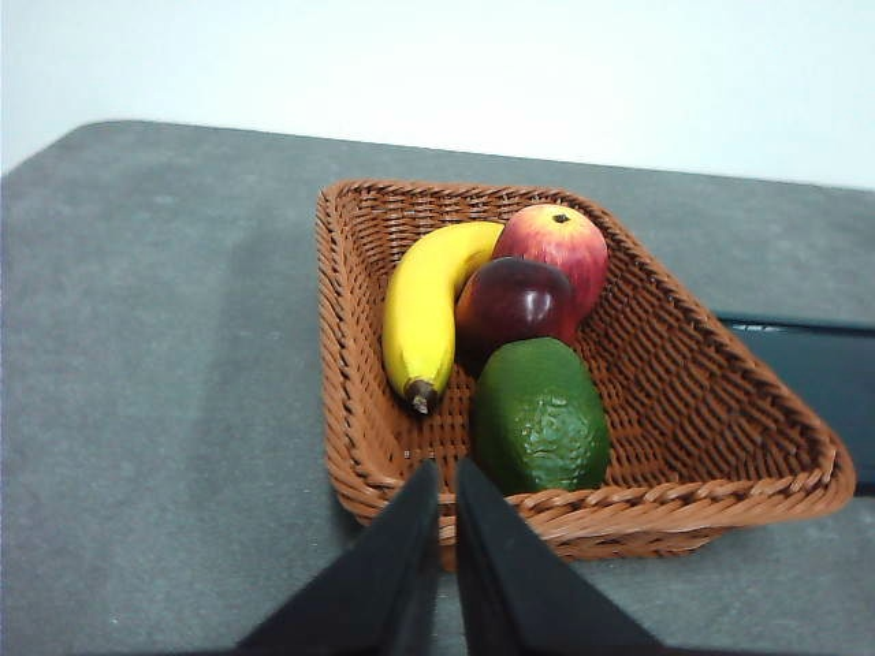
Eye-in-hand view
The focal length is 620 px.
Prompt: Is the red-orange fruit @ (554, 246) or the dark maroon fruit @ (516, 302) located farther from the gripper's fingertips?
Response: The red-orange fruit.

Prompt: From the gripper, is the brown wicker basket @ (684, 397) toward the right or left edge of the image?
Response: Right.

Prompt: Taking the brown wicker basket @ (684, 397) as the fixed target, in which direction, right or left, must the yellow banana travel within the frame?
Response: Right.

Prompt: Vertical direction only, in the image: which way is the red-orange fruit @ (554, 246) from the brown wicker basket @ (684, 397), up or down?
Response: Up.

